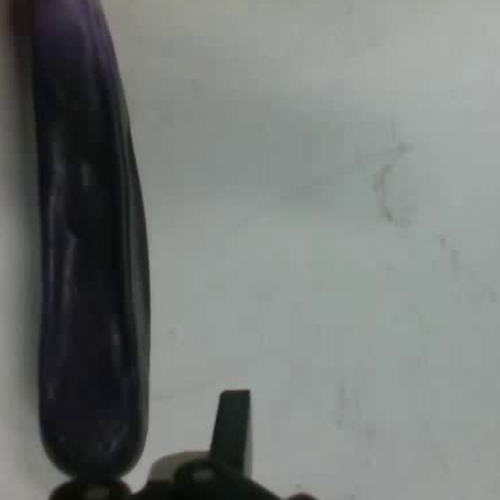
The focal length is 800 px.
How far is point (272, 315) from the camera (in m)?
0.314
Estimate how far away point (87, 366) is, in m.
0.269
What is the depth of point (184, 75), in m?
0.313
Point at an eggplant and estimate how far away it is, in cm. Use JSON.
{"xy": [96, 303], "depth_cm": 27.1}
